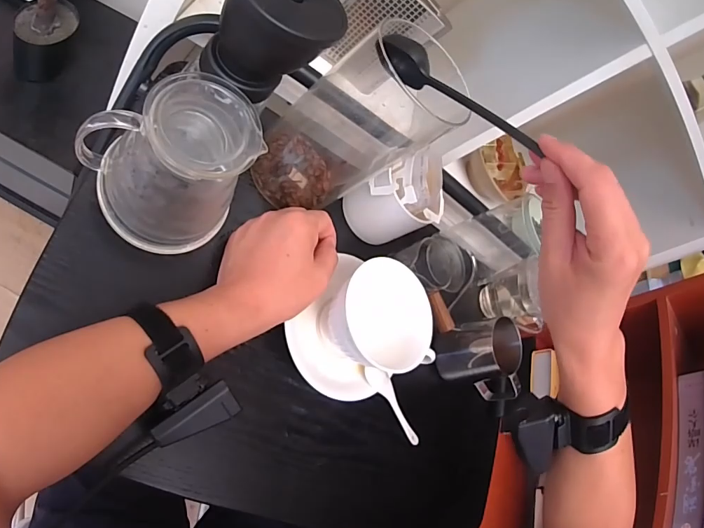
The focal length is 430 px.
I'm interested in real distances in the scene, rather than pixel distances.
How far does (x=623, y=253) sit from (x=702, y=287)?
593 millimetres

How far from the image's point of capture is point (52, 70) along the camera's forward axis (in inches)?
23.62

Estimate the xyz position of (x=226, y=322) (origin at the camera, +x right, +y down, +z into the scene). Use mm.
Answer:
(-87, 41, 290)

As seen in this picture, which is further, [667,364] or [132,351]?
[667,364]

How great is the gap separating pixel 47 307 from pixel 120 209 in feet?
0.316

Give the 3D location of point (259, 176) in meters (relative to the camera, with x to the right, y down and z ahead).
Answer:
(-0.090, -0.087, 0.412)

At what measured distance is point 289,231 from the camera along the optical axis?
1.115 feet

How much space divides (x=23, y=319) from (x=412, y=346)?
1.073 feet

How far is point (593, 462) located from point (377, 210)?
1.142 feet

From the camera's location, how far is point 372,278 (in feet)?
1.191

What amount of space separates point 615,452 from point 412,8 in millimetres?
473

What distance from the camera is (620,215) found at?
21.0 centimetres

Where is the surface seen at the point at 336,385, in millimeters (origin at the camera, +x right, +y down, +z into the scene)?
(-13, 113, 390)

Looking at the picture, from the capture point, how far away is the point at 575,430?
0.278 metres

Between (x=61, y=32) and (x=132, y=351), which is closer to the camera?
(x=132, y=351)

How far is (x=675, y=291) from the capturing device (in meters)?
0.560

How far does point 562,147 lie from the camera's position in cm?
22.5

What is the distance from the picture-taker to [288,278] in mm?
328

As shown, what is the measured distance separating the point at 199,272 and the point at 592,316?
305mm

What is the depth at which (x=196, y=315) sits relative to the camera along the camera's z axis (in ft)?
0.912
